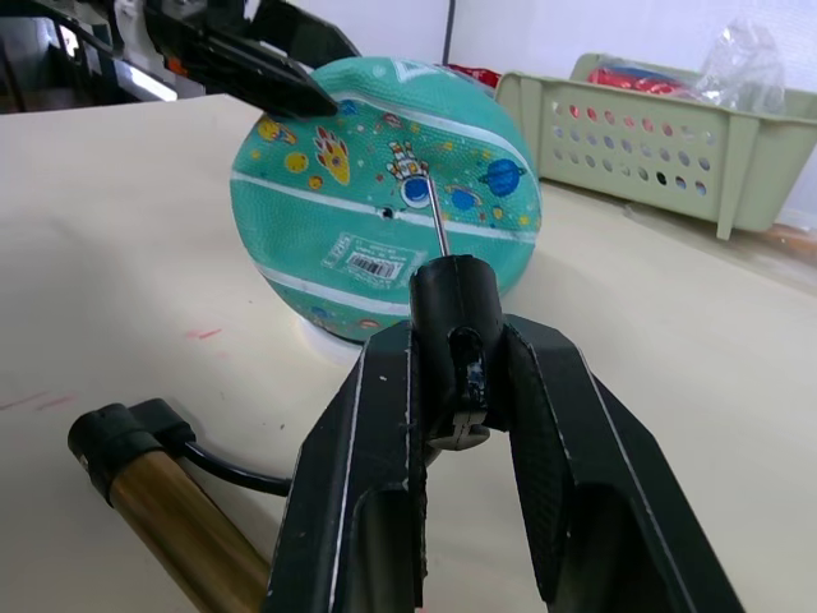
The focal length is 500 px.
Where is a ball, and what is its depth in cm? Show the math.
Location: (383, 204)
Edge pixels: (240, 235), (521, 137)
Size in pixels = √((521 − 240)² + (235 − 137)²) = 298 px
True size ≈ 16.0 cm
Depth = focal length × true size ÷ size in pixels = 500 × 16.0 ÷ 298 = 26.8 cm
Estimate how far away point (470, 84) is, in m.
0.258
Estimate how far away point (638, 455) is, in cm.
6.4
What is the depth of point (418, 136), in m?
0.247
